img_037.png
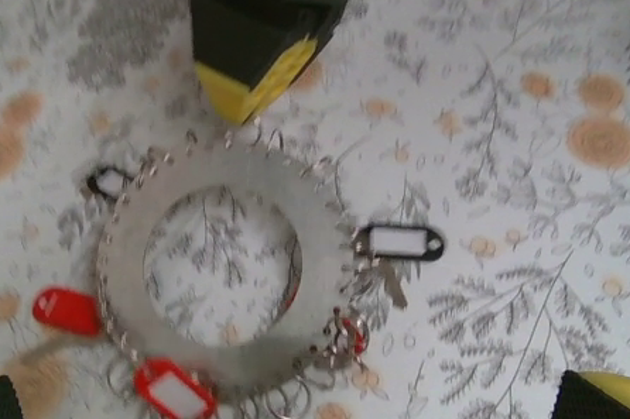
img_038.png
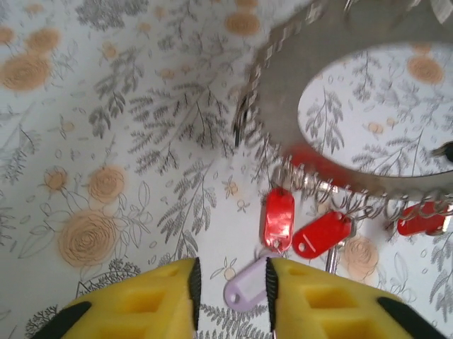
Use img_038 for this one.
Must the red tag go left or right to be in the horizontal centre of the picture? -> Left.
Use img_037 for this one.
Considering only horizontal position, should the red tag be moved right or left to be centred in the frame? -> Right.
